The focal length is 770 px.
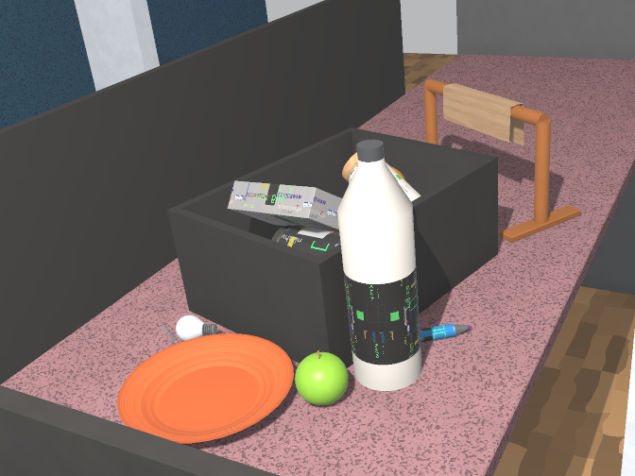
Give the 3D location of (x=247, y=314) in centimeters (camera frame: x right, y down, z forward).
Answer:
(-9.8, 10.6, 107.1)

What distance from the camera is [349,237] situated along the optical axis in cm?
87.6

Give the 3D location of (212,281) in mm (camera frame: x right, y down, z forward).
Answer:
(-150, 63, 1102)

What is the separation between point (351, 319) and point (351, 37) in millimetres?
1460

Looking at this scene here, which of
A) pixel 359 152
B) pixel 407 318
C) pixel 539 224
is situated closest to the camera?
pixel 359 152

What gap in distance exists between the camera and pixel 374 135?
1.30 metres

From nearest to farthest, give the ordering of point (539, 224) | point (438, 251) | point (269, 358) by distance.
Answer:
point (269, 358) < point (438, 251) < point (539, 224)

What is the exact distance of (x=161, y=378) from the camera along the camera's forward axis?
40.08 inches

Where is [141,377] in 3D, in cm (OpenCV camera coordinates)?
(-22.9, 18.1, 100.9)

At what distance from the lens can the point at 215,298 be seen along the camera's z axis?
3.655ft

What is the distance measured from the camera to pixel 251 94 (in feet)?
6.03

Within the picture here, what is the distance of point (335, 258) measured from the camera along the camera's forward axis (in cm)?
93.4

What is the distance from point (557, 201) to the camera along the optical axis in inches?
54.65

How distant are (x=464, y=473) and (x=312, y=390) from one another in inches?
8.04

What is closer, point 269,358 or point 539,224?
point 269,358

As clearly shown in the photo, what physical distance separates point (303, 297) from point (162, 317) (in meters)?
0.31

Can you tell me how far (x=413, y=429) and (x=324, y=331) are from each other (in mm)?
165

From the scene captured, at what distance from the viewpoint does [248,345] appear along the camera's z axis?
1.05 m

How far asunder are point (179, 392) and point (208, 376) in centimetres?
4.5

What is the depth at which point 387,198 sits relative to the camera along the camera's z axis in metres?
0.85

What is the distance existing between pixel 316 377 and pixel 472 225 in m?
0.39

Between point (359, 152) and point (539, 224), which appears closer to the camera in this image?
point (359, 152)
